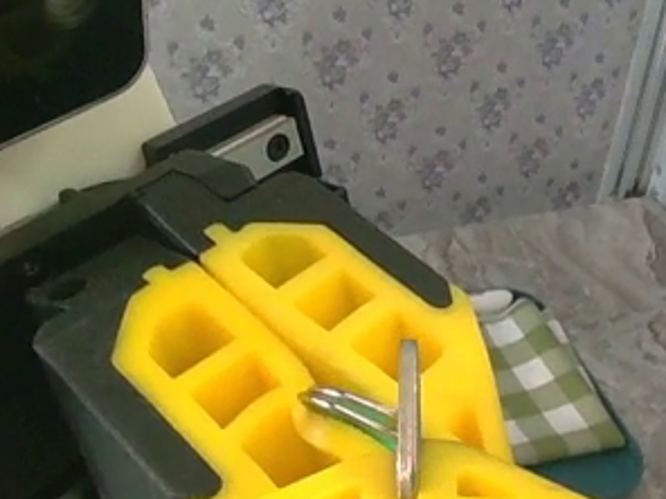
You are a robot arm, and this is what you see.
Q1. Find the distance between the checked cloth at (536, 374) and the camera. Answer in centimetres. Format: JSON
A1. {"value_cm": 68.6}

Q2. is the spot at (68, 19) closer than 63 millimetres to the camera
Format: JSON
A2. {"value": false}

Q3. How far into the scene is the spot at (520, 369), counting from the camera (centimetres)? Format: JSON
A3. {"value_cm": 69.2}

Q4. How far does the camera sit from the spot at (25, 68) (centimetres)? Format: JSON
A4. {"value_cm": 12.5}

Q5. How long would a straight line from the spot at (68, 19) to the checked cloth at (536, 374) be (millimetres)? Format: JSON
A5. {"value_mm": 608}

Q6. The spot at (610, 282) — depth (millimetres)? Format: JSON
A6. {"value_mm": 809}

